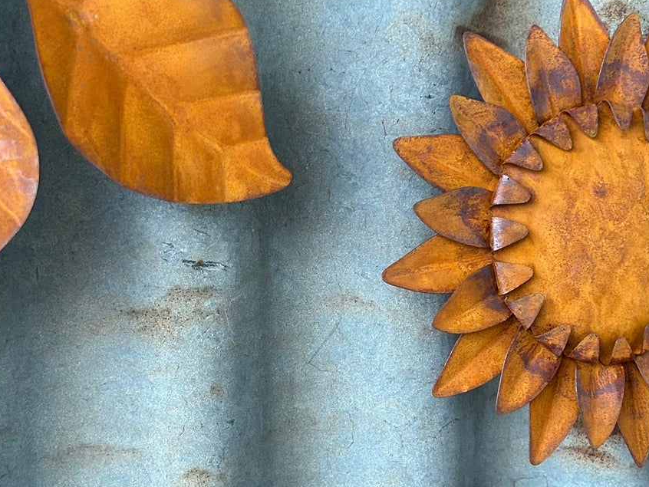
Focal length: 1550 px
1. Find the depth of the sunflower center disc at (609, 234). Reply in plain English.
49.2 cm.
